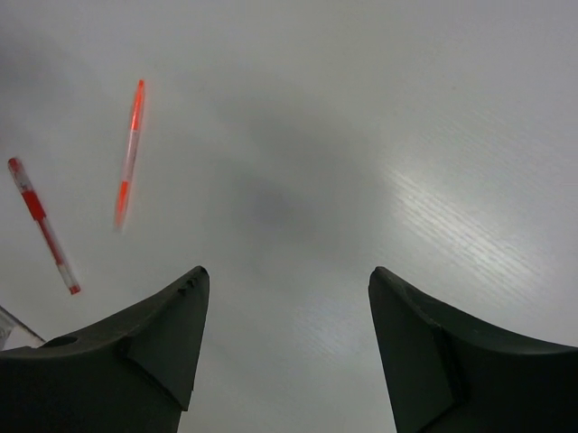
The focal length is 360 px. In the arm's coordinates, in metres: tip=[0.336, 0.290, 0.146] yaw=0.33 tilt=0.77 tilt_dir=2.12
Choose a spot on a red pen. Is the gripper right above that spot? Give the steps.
Red pen: at (14, 166)
Going straight down, the gripper lands at: (327, 228)
Gap right in the picture ≈ -0.311 m
Gap up in the picture ≈ 0.058 m
Picture right, in the arm's axes = (cos(yaw), sin(yaw)) = (cos(0.33), sin(0.33)) = (0.946, 0.324)
Picture up, in the arm's axes = (-sin(yaw), cos(yaw)) = (-0.324, 0.946)
Move = gap right * picture right + gap up * picture up = -0.311 * (0.946, 0.324) + 0.058 * (-0.324, 0.946) = (-0.313, -0.046) m
New position = tip + move = (0.336, 0.290) + (-0.313, -0.046) = (0.023, 0.244) m
Distance to move = sqrt((-0.313)^2 + (-0.046)^2) = 0.316 m
Lined up (within 0.02 m)? 0.316 >= 0.02, so no
